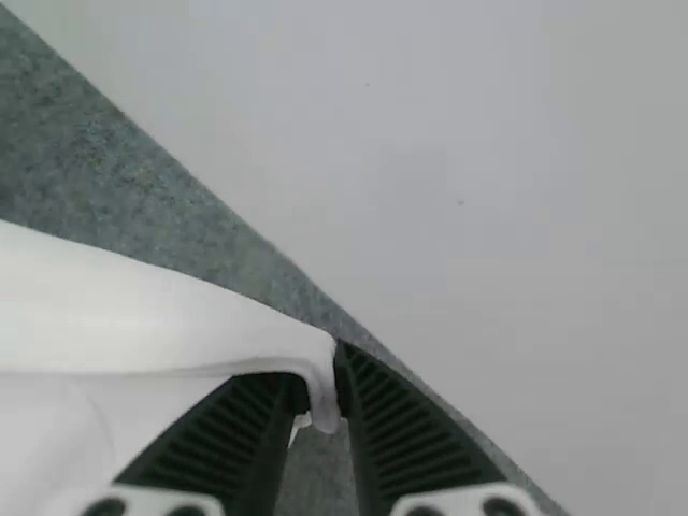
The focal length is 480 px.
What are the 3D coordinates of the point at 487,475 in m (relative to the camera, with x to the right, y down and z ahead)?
(0.023, 0.037, 0.083)

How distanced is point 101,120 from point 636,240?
0.973 feet

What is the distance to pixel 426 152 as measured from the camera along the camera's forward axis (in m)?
0.25

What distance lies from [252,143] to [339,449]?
0.638ft

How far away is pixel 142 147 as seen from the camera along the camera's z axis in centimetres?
28.4

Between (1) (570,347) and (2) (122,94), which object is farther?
(1) (570,347)

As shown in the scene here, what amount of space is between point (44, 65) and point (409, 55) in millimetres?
196

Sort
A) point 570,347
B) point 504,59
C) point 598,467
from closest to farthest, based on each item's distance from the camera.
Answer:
point 504,59 < point 570,347 < point 598,467

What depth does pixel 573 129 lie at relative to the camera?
0.22 metres

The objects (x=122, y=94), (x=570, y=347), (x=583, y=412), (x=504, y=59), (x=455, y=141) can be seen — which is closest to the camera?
(x=504, y=59)

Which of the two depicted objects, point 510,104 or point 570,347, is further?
point 570,347

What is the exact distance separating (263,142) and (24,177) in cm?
12.0

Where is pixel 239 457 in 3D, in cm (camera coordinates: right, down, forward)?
(-2.0, 3.5, 8.6)

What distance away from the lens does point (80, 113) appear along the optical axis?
26.5cm

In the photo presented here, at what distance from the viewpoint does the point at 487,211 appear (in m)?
0.27

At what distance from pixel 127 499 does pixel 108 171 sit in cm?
23.2

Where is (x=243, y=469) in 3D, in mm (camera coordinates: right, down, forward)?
(-19, 37, 84)

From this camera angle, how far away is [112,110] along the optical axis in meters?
0.28

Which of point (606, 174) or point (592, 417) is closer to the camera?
point (606, 174)

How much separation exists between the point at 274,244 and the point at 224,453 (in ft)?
0.81

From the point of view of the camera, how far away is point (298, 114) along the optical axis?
0.26 metres

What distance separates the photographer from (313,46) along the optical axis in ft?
0.76

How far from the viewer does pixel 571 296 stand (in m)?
0.29
